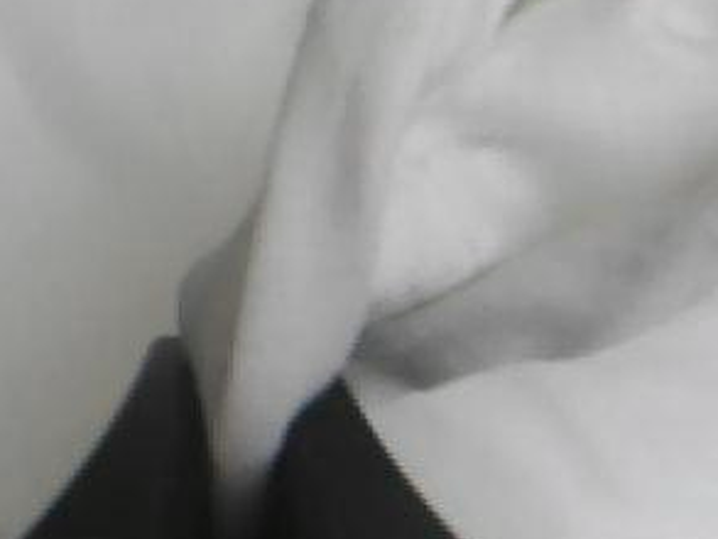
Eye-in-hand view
does the point at column 162, row 447 sit further than 20 cm away from the lens
Reply YES or NO. -> NO
does the point at column 224, row 380 sit further than 20 cm away from the lens
Reply YES or NO. -> NO
does the point at column 327, row 420 sit further than 4.3 cm away from the lens
Reply YES or NO. -> YES
does the point at column 334, row 447 sit further than 7 cm away from the lens
Reply YES or NO. -> YES
does the point at column 297, row 334 sit further than 20 cm away from the lens
Reply YES or NO. -> NO
does the point at column 238, row 376 sit further than 6.9 cm away from the lens
Reply YES or NO. -> YES
